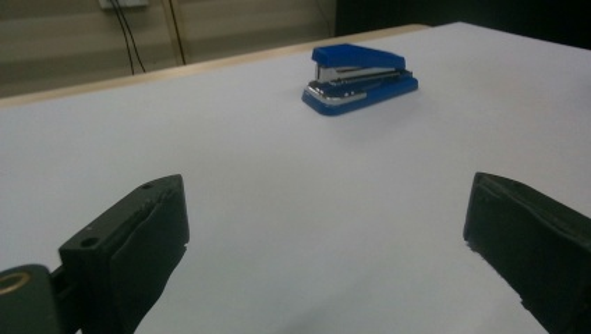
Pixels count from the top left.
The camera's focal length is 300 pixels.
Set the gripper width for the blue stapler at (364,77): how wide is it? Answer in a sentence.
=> To grasp the blue stapler at (364,77), the gripper must open about 0.061m.
